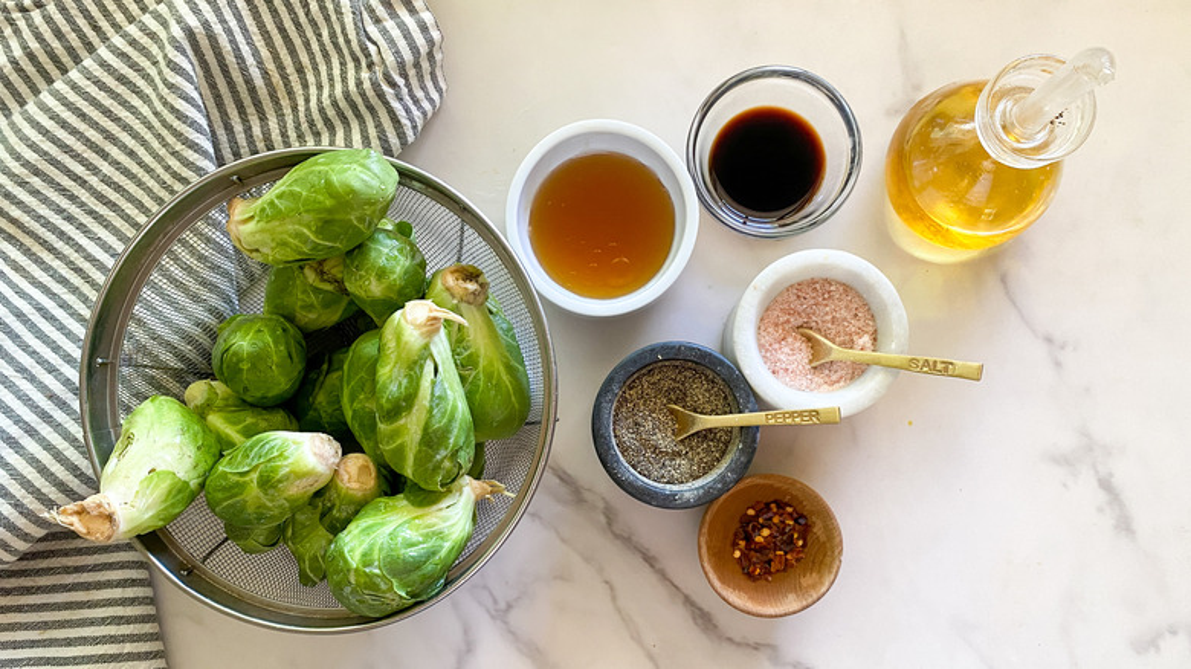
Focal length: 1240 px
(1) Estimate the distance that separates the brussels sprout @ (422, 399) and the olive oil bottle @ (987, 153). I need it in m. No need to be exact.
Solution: Close to 0.27 meters.
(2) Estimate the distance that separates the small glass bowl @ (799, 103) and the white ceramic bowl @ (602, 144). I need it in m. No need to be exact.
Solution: Close to 0.10 meters.
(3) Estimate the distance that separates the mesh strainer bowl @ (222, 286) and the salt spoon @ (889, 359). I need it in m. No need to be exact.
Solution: Close to 0.30 meters.
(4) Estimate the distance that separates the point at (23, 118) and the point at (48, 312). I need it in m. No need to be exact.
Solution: Close to 0.09 meters.
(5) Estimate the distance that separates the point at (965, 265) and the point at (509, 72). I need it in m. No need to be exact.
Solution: Close to 0.24 meters.
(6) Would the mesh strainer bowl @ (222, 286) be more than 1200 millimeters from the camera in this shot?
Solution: Nope.
